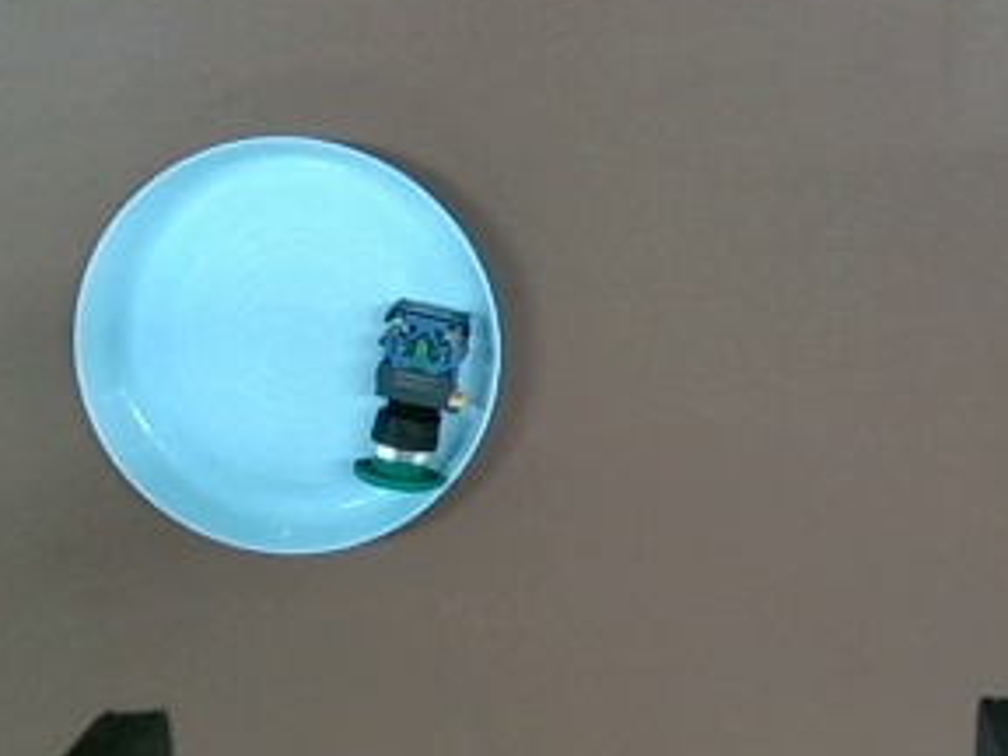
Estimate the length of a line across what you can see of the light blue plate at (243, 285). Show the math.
Actual span ≈ 18.3 cm
Edge pixels: (141, 491), (433, 199)
Span in the image = √((433 - 141)² + (491 - 199)²) = 413 px
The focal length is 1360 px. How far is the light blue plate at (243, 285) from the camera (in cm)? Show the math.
Depth = focal length × actual span / span in the image = 1360 × 18.3 / 413 = 60.3 cm
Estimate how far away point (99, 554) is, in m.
0.62
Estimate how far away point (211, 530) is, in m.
0.60
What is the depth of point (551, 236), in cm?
60.3
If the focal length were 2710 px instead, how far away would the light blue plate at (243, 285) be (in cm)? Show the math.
Depth = focal length × actual span / span in the image = 2710 × 18.3 / 413 = 120.1 cm
